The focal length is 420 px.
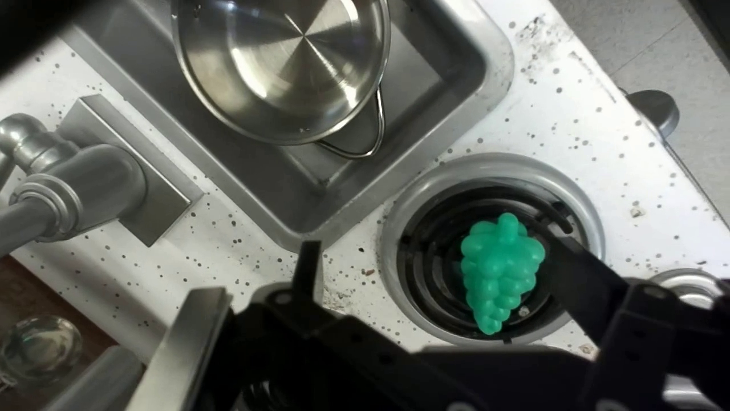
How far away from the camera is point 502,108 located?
23.1 centimetres

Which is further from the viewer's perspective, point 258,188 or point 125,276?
point 125,276

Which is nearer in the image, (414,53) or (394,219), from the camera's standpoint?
(394,219)

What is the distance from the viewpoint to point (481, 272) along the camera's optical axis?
21.1cm

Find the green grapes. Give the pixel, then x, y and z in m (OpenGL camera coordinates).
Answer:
[498,268], at (0.066, -0.031, -0.206)

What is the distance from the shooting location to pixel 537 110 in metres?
0.228

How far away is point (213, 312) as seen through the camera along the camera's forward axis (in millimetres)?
101

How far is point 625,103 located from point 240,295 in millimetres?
268

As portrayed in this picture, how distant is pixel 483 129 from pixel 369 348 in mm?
180

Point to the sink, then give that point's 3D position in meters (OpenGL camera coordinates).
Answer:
(380, 185), at (0.010, 0.012, -0.254)

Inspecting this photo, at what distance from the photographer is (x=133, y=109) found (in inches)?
10.35

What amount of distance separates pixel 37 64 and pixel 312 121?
17.7 centimetres

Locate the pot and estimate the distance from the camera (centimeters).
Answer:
[285,102], 28.1 centimeters

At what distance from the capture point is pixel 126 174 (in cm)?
24.7

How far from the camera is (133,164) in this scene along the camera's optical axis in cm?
25.4

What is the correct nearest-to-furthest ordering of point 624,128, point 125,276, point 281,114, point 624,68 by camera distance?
point 624,128
point 281,114
point 125,276
point 624,68

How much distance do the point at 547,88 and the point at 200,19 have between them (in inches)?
8.17

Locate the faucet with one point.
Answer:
[85,182]

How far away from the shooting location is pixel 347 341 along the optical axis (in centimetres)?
8.9

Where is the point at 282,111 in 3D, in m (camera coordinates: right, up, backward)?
(-0.055, 0.062, -0.278)

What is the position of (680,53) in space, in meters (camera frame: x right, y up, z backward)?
(0.523, 0.251, -0.693)
